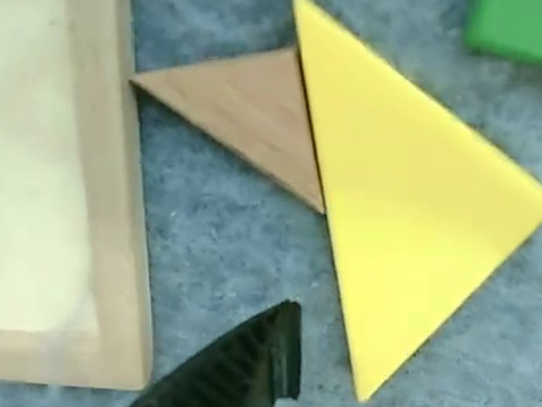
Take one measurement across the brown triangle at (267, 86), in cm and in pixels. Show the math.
True size ≈ 2.5 cm
Edges: (226, 146), (294, 48)
Size in pixels = √((294 − 226)² + (146 − 48)²) = 119 px
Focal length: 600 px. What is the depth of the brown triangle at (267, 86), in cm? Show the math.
Depth = focal length × true size ÷ size in pixels = 600 × 2.5 ÷ 119 = 12.6 cm
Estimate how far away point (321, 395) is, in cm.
15.8
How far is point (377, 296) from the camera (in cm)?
13.9
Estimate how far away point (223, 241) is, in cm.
14.2
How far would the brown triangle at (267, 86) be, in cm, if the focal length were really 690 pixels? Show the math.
Depth = focal length × true size ÷ size in pixels = 690 × 2.5 ÷ 119 = 14.5 cm
